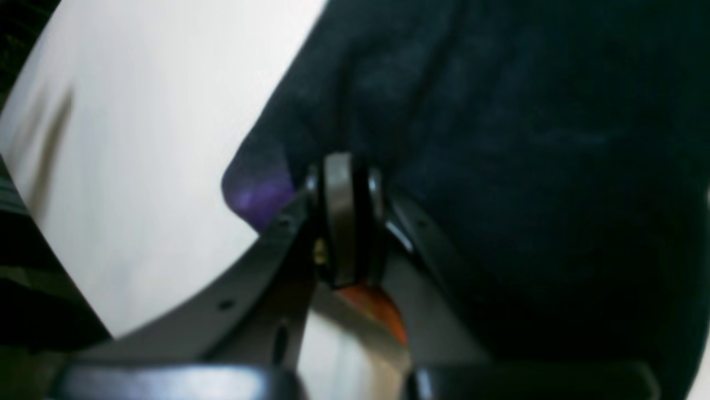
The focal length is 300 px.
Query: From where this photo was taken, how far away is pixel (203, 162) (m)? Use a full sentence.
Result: The depth of pixel (203, 162) is 0.21 metres.
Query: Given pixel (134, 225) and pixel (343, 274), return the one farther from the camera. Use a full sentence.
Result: Between pixel (343, 274) and pixel (134, 225), the one that lies farther from the camera is pixel (134, 225).
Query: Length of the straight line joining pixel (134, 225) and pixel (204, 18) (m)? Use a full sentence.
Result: Going straight from pixel (134, 225) to pixel (204, 18) covers 0.18 metres.
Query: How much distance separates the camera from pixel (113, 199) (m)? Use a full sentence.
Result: The camera sees pixel (113, 199) at a depth of 0.24 metres.
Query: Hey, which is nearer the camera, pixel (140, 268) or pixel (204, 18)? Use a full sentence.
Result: Of pixel (140, 268) and pixel (204, 18), the lower depth value goes to pixel (140, 268).
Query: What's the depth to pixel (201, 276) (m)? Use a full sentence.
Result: The camera is separated from pixel (201, 276) by 0.19 metres.
